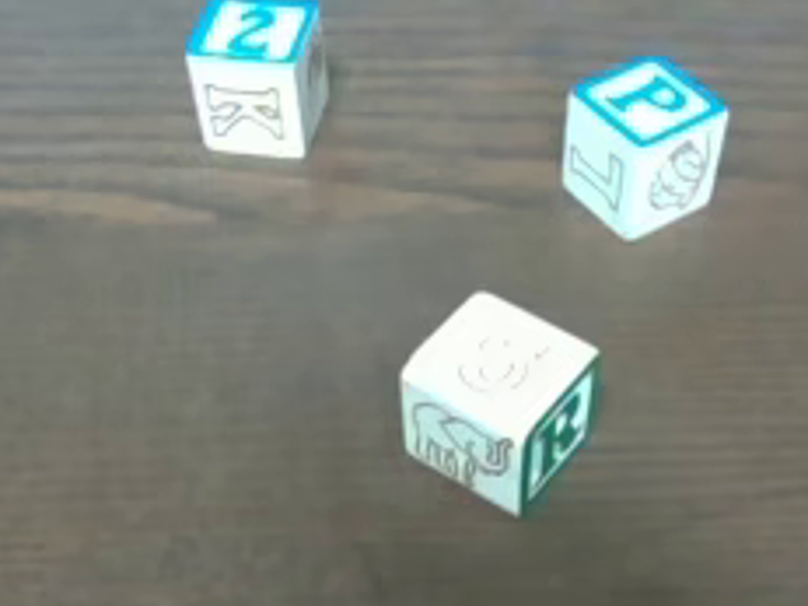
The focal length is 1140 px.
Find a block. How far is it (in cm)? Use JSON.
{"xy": [505, 376], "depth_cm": 22.8}
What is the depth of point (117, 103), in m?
0.326
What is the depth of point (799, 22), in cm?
35.9
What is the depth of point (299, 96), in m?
0.295
